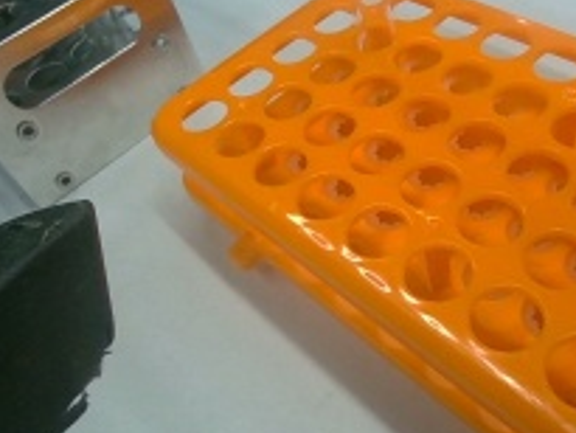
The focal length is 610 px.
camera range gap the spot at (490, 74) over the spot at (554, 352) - 7 cm
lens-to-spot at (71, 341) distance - 8 cm
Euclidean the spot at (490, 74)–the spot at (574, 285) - 9 cm
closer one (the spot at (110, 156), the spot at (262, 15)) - the spot at (110, 156)
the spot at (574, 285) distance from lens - 15 cm
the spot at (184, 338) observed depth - 23 cm
